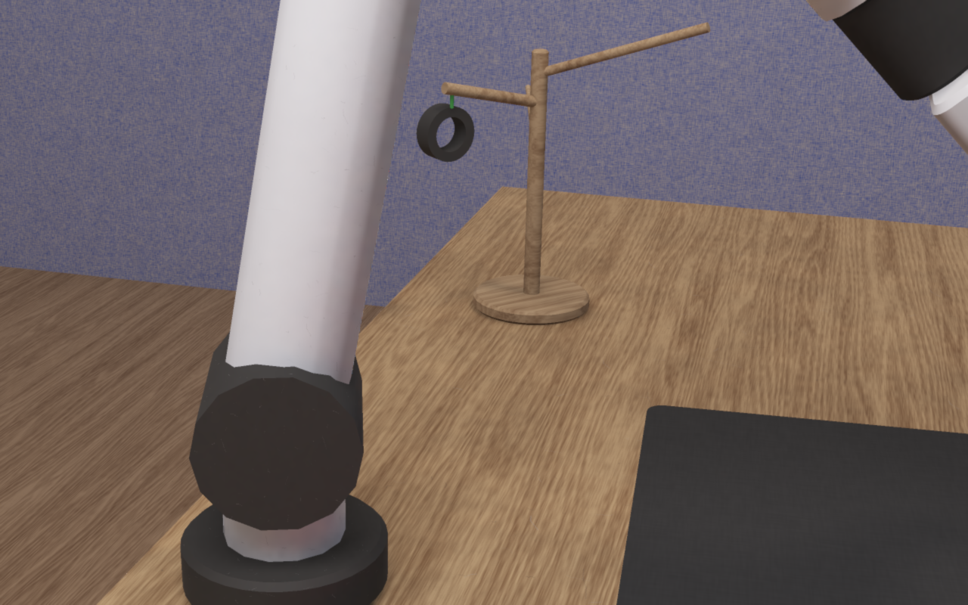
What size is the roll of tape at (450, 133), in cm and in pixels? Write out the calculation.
Physical size ≈ 5.4 cm
Edge pixels: (418, 123), (472, 141)
Size in pixels = sqrt((472 - 418)^2 + (141 - 123)^2) = 57 px
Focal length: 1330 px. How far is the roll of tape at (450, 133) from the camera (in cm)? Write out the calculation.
Distance from the camera = focal length * physical size / size in pixels = 1330 * 5.4 / 57 = 126.0 cm
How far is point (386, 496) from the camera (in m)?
0.941
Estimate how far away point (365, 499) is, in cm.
93.6
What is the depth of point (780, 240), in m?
1.540
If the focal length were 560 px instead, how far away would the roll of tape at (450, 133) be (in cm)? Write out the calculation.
Distance from the camera = focal length * physical size / size in pixels = 560 * 5.4 / 57 = 53.1 cm
